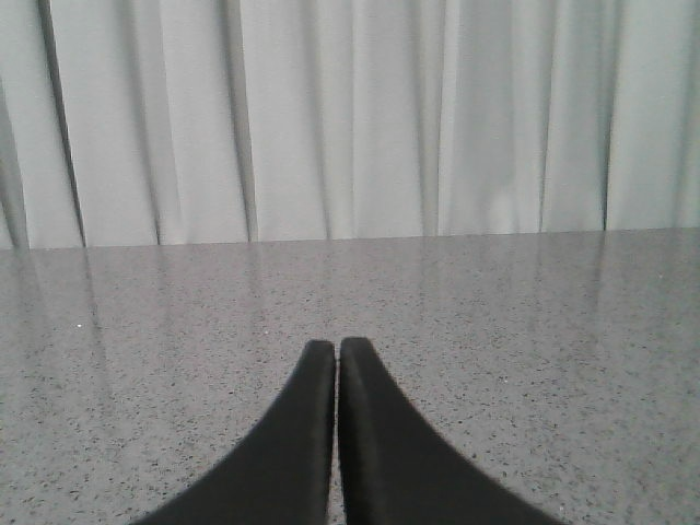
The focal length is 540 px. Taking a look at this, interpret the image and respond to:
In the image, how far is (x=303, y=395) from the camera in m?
0.090

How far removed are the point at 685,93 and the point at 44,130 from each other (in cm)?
87.5

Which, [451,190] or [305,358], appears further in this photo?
[451,190]

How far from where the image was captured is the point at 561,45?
2.311 feet

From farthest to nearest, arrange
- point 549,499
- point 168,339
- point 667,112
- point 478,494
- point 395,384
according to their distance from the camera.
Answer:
point 667,112, point 168,339, point 549,499, point 395,384, point 478,494

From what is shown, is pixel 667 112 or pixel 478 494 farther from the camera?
pixel 667 112

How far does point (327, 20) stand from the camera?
28.63 inches

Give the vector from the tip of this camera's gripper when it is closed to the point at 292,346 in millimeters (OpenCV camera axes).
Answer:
(-39, 66, 351)

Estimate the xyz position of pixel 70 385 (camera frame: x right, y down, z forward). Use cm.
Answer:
(-20.7, 11.7, 42.3)

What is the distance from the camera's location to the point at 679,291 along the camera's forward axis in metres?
0.546

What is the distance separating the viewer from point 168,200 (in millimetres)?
793

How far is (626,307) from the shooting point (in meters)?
0.515

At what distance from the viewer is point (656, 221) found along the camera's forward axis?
0.772 meters

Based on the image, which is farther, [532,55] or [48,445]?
[532,55]

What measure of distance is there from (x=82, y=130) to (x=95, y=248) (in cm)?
17.0

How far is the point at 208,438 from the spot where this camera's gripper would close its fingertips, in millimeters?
266

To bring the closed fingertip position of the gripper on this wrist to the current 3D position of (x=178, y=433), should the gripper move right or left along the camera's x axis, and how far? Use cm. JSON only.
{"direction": "left", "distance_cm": 10.4}

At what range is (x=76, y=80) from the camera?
0.737m

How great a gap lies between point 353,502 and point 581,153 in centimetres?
77.0

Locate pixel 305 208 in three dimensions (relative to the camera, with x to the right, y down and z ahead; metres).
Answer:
(-0.045, -0.041, 0.783)

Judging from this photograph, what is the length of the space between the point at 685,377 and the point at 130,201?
695mm

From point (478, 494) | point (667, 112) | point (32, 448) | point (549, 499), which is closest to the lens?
point (478, 494)

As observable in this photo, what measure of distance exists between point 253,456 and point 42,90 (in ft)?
2.679

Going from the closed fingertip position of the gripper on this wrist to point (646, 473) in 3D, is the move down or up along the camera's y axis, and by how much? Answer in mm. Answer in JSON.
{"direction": "down", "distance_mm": 102}

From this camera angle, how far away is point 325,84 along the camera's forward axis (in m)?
0.754

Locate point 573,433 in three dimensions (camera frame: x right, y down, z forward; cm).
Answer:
(14.7, 12.3, 33.7)

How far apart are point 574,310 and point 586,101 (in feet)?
1.165
